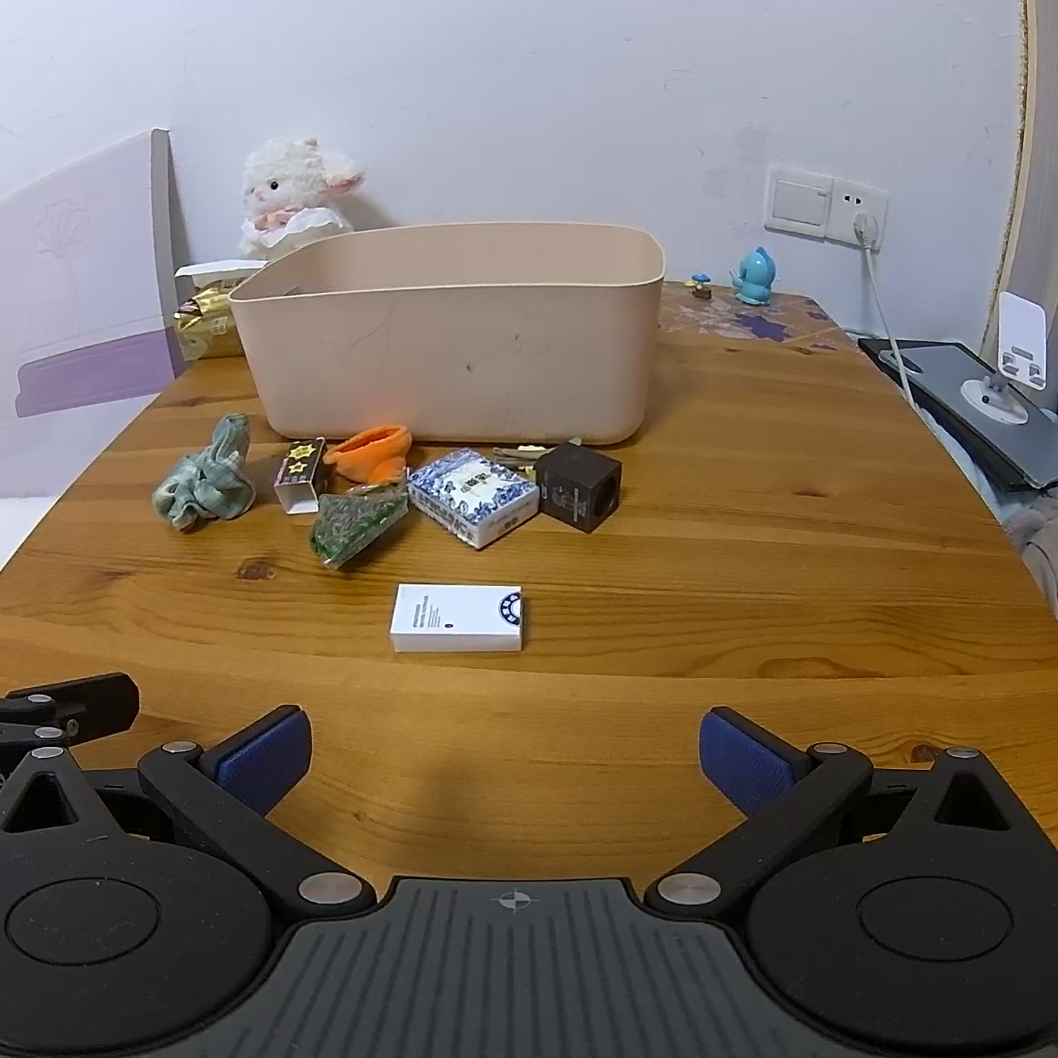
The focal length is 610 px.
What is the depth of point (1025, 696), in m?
0.229
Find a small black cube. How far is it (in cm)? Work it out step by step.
Location: (579, 479)
Opposite edges: (535, 465), (618, 504)
Apparent size = sqrt((618 - 535)^2 + (504 - 465)^2) = 92 px
Real size: about 5.2 cm
Depth = focal length * real size / apparent size = 610 * 5.2 / 92 = 34.5 cm
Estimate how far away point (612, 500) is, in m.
0.339
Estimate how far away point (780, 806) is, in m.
0.073
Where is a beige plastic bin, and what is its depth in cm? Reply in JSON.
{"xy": [456, 332], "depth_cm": 33.3}
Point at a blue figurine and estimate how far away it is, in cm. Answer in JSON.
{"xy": [754, 277], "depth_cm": 60.9}
